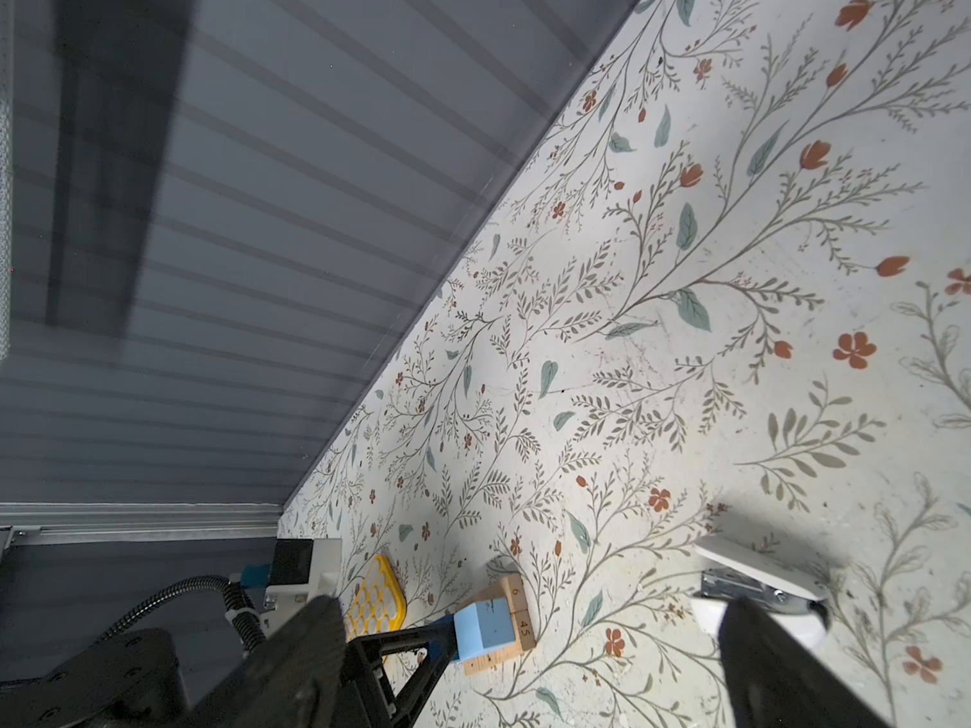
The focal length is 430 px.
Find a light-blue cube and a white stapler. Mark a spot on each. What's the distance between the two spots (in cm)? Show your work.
Light-blue cube: at (484, 621), depth ≈ 30.8 cm
White stapler: at (753, 576), depth ≈ 19.9 cm
Gap across the image ≈ 15.8 cm
Depth gap = 30.8 − 19.9 = 10.9 cm
Straight-line distance = √(gap across the image² + depth gap²) = √(15.8² + 10.9²) = 19.2 cm
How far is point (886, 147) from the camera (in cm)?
21.2
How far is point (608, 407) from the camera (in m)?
0.309
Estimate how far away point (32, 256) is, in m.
0.402
